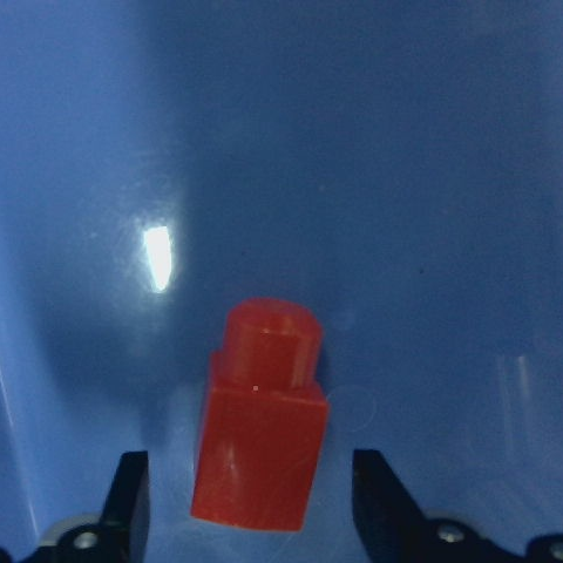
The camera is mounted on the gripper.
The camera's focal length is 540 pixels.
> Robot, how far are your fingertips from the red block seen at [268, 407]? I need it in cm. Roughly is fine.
3
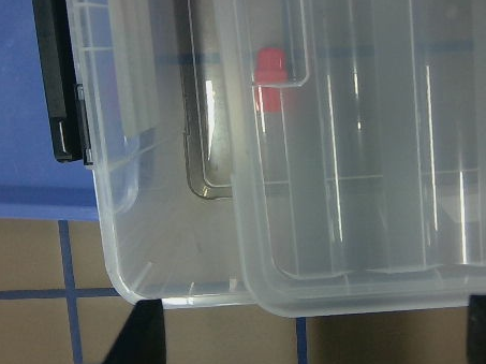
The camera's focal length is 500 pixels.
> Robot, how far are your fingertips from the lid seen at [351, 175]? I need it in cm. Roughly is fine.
35
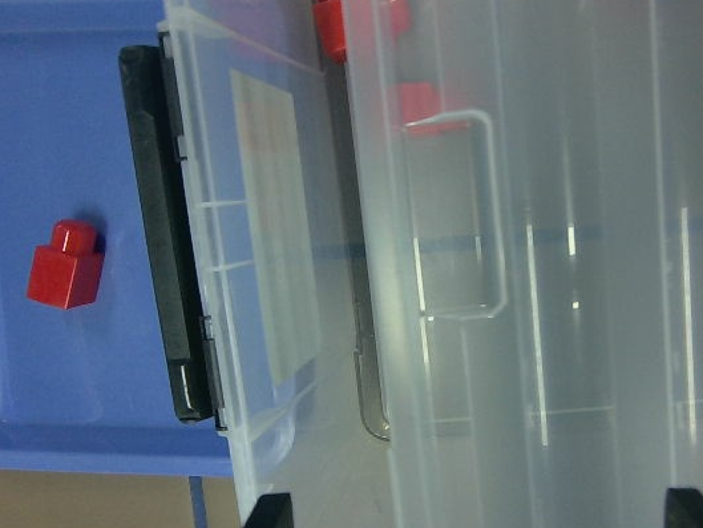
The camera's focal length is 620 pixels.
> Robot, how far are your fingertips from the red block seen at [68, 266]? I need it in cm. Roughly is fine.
37
